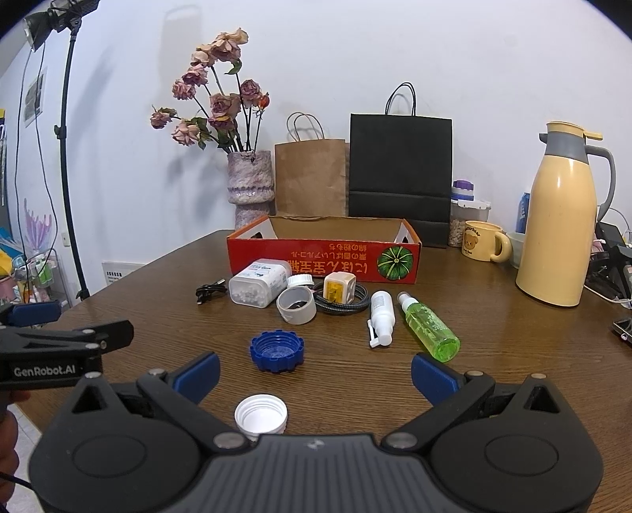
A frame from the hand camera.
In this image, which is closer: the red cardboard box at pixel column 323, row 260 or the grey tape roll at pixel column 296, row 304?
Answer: grey tape roll
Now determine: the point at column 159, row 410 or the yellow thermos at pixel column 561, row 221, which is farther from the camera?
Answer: yellow thermos at pixel column 561, row 221
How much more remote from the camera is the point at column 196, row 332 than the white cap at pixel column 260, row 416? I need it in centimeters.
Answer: 13.7
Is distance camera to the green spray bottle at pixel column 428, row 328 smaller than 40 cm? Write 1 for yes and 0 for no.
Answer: 1
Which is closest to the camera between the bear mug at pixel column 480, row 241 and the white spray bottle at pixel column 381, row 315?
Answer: white spray bottle
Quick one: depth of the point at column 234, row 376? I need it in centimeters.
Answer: 27.8
